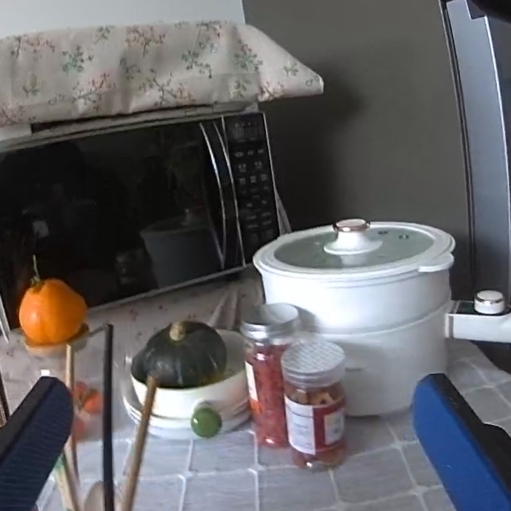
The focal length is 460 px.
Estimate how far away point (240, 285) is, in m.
0.759
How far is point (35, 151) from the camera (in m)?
0.537
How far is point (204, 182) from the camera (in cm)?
66.6
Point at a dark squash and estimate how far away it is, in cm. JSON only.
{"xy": [186, 353], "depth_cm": 49.3}
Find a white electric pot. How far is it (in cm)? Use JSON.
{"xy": [366, 286], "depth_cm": 42.1}
